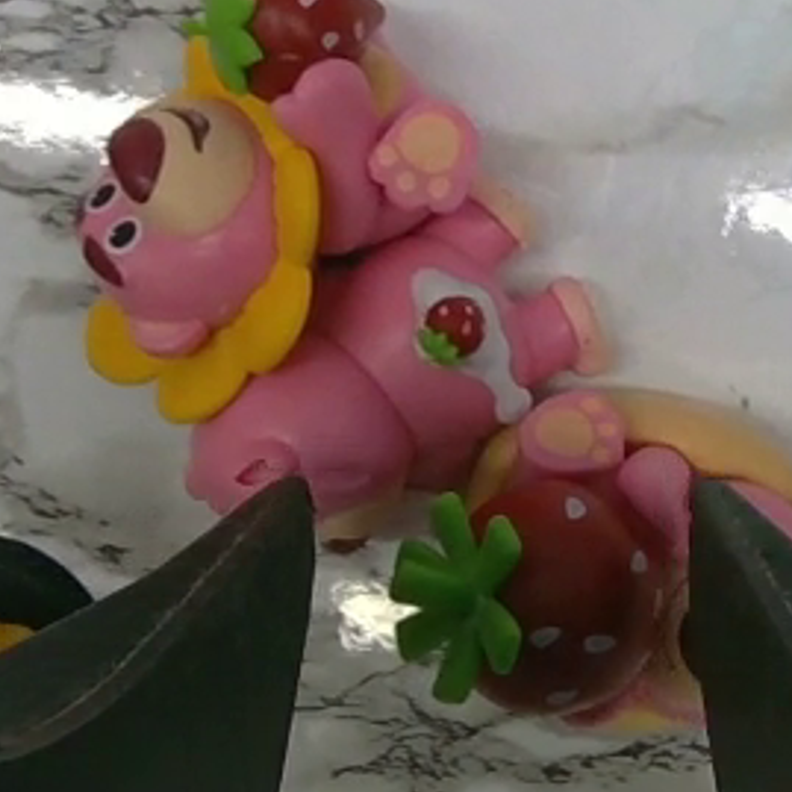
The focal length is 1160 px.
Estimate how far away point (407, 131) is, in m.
0.156
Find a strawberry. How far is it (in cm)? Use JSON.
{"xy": [284, 7], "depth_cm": 14.7}
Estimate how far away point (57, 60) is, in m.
0.190
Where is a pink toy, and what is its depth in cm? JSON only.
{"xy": [413, 360], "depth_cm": 16.5}
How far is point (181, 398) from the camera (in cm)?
16.6
